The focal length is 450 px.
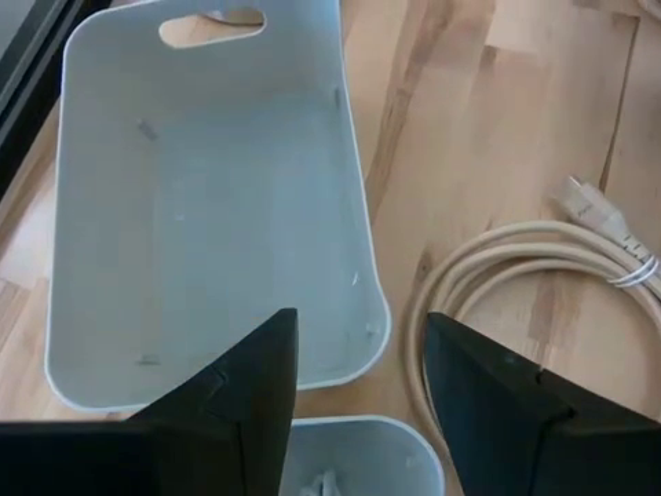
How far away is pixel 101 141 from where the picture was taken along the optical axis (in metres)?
0.232

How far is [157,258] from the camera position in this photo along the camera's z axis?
0.265 m

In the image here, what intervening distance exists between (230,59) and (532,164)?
0.189 meters

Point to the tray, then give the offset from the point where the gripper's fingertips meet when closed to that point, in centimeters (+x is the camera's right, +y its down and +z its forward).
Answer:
(207, 207), offset (-8.4, -4.6, 16.7)

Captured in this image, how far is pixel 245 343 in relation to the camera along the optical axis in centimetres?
8.5

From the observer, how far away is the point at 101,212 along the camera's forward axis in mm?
224

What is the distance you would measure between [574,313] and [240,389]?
0.229 m

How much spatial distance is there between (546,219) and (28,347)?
317mm

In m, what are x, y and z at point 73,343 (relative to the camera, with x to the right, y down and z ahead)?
(-0.111, 0.041, 0.188)

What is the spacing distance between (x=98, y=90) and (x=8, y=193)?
125 millimetres

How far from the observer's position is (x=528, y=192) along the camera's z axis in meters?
0.265

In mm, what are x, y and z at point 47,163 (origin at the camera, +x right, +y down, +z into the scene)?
(-195, -58, 301)

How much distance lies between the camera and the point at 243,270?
26.3 centimetres

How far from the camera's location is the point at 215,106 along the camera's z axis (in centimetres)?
28.9

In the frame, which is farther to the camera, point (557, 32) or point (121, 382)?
point (557, 32)

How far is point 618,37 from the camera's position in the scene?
0.948ft
